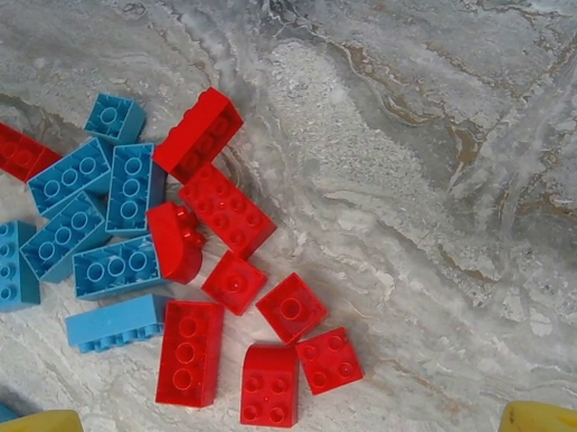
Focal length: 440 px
Operator: If I drag the blue studded plastic brick at (10, 284) straight toward the red lego at (207, 127), which way does it move in the image, left or right?
A. left
B. right
Robot: B
Operator: Would shifting the red lego at (207, 127) a little to the right in the picture bring it closer to the blue studded plastic brick at (10, 284) there?
A. yes
B. no
Robot: B
Operator: Treating the image as a 2D array with row 0 at the bottom, is the red lego at (207, 127) in a lower-numbered row than the blue studded plastic brick at (10, 284)?
A. yes
B. no
Robot: B
